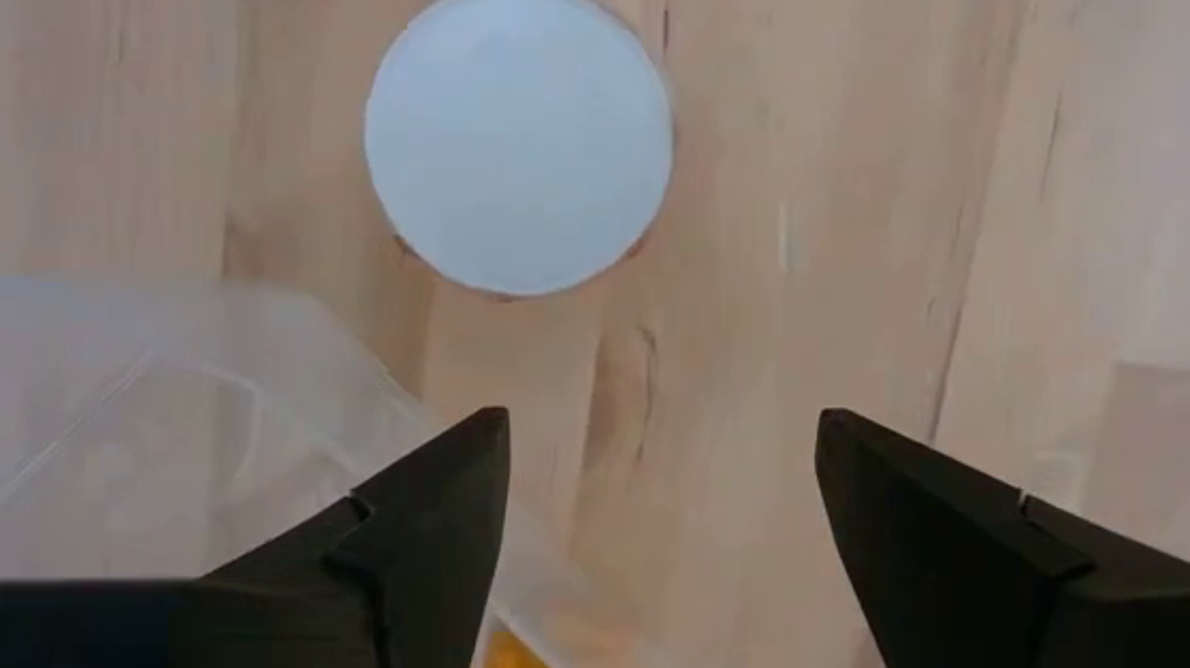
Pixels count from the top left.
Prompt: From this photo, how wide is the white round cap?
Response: Approximately 1.7 in.

